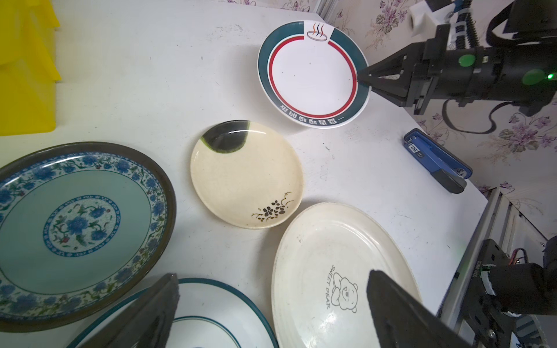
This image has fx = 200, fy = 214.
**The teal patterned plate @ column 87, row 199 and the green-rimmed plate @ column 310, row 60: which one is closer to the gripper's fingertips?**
The teal patterned plate

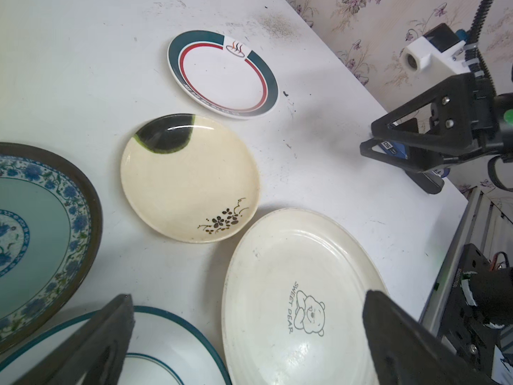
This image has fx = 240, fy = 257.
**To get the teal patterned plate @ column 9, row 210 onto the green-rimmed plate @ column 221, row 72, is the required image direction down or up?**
Up

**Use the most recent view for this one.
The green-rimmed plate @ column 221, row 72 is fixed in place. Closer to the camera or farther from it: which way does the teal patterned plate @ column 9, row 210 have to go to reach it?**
Farther

